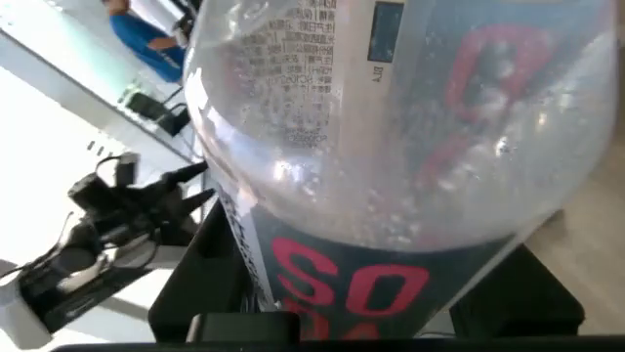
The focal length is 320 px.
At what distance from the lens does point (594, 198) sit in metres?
0.39

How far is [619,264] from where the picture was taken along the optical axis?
335 millimetres

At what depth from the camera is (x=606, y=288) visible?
329 millimetres

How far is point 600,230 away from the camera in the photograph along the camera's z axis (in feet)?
1.19

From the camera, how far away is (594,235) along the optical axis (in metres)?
0.36

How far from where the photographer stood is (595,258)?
351 millimetres

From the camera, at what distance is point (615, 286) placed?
327 millimetres

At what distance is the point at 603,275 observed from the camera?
338mm

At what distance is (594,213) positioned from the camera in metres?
0.38
